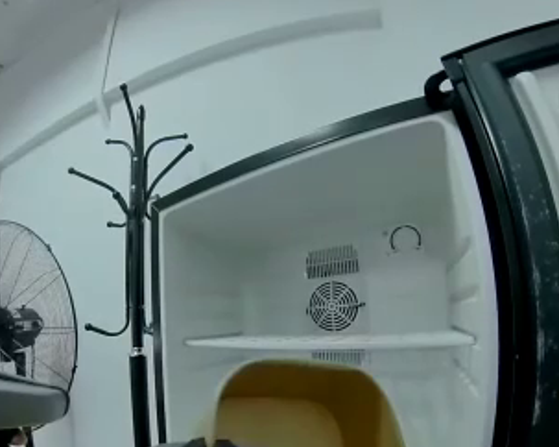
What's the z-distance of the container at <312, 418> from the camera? about 14.0 cm
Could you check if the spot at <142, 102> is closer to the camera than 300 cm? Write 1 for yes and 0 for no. 1
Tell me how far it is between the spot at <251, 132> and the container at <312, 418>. about 94.2 cm
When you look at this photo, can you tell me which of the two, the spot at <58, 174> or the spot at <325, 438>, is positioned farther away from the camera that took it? the spot at <58, 174>
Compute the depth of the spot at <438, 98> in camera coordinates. about 25.3 cm
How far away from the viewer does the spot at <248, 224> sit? about 44.3 cm
